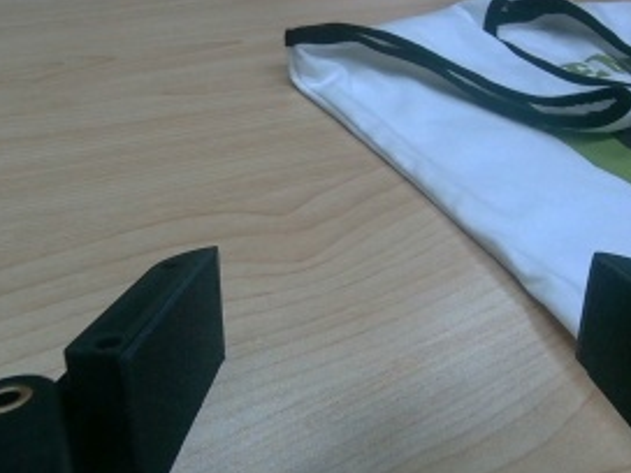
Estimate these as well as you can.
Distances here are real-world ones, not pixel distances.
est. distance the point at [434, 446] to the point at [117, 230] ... 0.127 meters
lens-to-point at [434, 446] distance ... 0.124 meters
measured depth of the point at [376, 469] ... 0.120 meters
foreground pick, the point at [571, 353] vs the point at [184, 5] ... The point at [571, 353]
